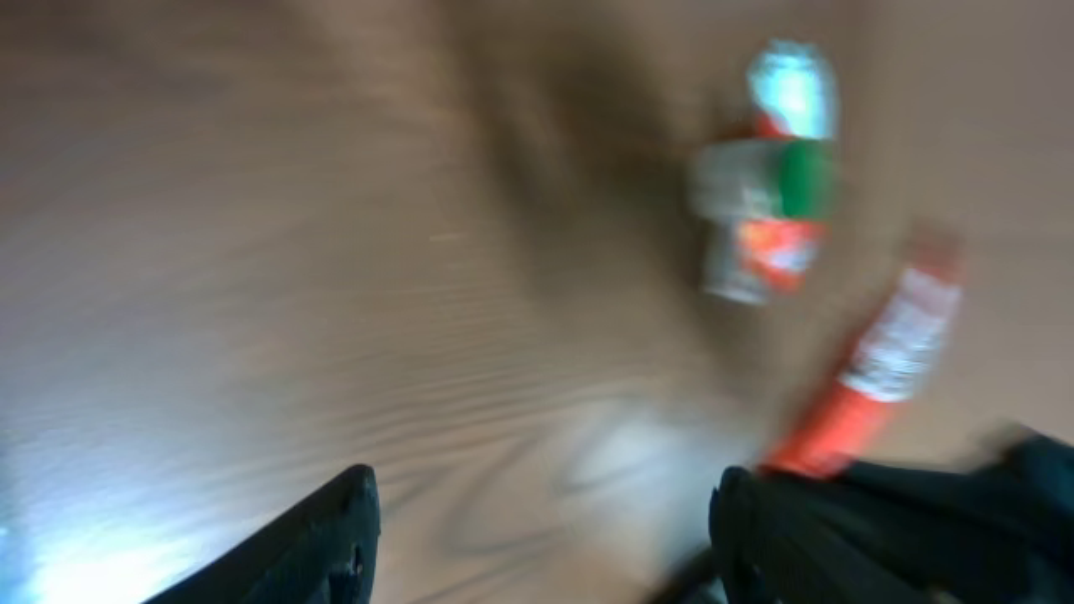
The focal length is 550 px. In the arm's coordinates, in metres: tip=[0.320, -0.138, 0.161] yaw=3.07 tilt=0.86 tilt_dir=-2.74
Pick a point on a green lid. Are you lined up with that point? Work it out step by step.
Green lid: pixel (802, 178)
Spot straight below the gripper: (223, 354)
Gap right in the image: about 0.377 m
Gap up in the image: about 0.098 m
Image right, in the arm's axes = (cos(yaw), sin(yaw)) = (cos(3.07), sin(3.07)) = (-0.997, 0.072)
Image up, in the arm's axes = (-sin(yaw), cos(yaw)) = (-0.072, -0.997)
Move = gap right * image right + gap up * image up = 0.377 * (-0.997, 0.072) + 0.098 * (-0.072, -0.997) = (-0.383, -0.071) m
Goal = tip + move = (0.320, -0.138) + (-0.383, -0.071) = (-0.063, -0.209) m
Length of the move = sqrt((-0.383)^2 + (-0.071)^2) = 0.390 m
Lined up (within 0.02 m)? 0.390 >= 0.02, so no
